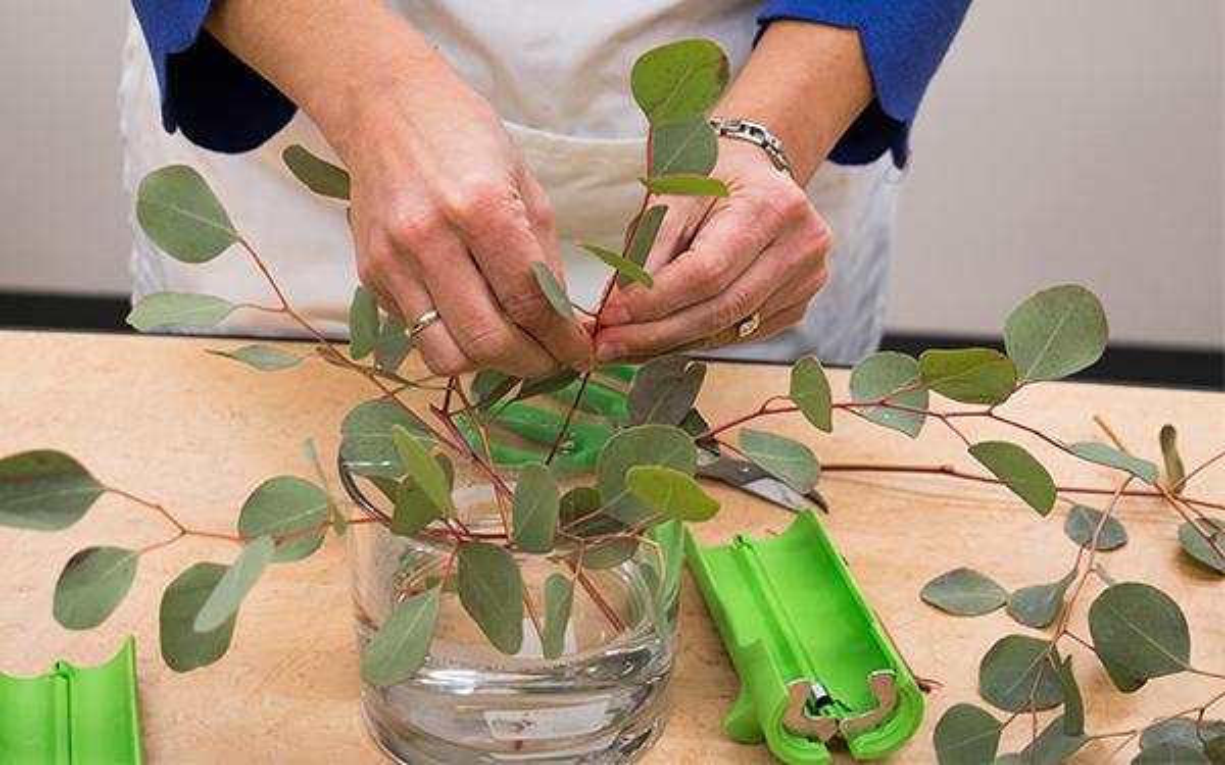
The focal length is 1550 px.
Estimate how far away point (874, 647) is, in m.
0.796
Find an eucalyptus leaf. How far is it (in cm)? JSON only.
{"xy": [493, 594], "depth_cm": 65.1}
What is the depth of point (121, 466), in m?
0.963
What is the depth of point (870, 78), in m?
1.083
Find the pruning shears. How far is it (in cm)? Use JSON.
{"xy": [589, 439], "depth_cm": 78.0}
